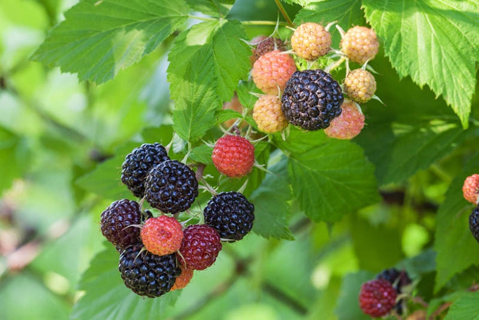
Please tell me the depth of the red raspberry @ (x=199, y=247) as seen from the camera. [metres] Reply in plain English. From the viewpoint of this photo, the red raspberry @ (x=199, y=247) is 0.204 m away.
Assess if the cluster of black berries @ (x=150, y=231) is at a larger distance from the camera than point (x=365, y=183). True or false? False
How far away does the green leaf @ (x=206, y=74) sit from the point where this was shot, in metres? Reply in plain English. The green leaf @ (x=206, y=74) appears at a camera distance of 0.223 m.
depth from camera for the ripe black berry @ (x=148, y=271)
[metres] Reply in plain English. The camera is separated from the ripe black berry @ (x=148, y=271) by 0.204 m.
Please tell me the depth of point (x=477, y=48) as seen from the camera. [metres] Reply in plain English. From the viewpoint of this photo, point (x=477, y=48) is 0.209 m away.
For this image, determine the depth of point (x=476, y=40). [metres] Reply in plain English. The estimated depth of point (x=476, y=40) from the camera is 0.209 m.
